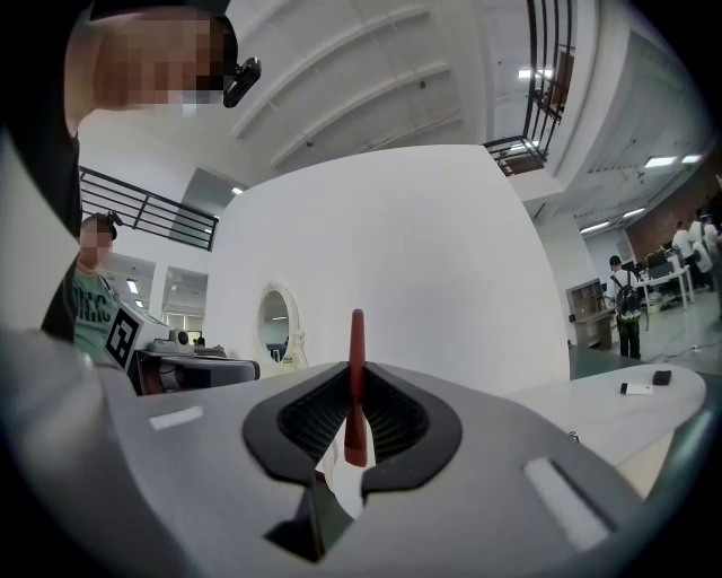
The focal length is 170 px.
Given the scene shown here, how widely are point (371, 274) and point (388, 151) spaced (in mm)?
902

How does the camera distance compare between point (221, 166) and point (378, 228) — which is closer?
point (378, 228)

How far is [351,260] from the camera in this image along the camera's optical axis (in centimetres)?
100.3

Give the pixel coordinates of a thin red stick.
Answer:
(358, 344)

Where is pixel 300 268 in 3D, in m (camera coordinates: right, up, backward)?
(-0.442, 0.124, -1.211)

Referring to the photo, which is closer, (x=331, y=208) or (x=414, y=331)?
(x=414, y=331)

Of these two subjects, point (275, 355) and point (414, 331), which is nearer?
point (414, 331)

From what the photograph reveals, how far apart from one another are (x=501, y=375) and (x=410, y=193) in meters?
1.015

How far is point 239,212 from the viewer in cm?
216.6

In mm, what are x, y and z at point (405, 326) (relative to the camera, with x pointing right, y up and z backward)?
(215, -201, -785)

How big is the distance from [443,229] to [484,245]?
208mm

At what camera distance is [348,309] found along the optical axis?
37.66 inches

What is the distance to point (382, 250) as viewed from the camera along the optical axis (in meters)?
0.914

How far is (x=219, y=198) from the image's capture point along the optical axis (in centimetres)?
437.8

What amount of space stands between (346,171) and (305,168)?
606 mm

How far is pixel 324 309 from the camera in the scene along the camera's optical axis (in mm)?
1042

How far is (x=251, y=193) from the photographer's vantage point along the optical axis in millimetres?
2095

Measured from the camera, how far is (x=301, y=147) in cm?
395.3
